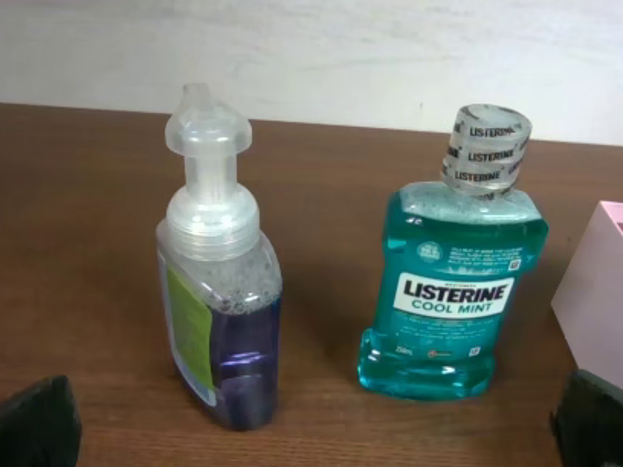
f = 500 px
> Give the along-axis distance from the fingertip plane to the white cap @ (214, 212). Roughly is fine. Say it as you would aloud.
twelve centimetres
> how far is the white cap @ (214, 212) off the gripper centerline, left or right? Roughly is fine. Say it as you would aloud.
left: five centimetres
